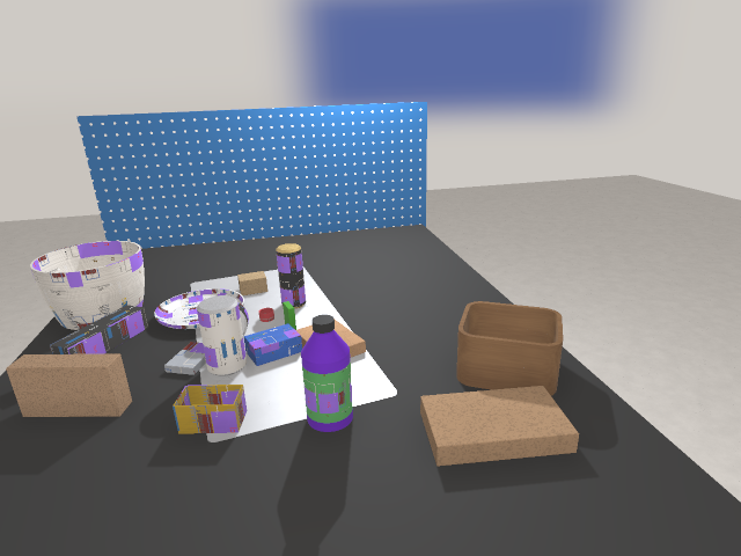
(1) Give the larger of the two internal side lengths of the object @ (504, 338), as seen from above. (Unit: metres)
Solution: 0.141
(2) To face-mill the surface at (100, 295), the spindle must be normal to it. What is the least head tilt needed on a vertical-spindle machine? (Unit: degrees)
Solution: 82
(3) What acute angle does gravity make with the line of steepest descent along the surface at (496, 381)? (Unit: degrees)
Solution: 0
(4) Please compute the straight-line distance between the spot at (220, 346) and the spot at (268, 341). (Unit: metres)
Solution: 0.089
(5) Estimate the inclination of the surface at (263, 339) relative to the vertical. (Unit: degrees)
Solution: 89
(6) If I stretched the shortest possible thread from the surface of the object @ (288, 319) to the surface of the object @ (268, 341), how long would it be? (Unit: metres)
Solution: 0.014
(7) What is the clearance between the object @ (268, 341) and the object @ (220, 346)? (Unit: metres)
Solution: 0.009
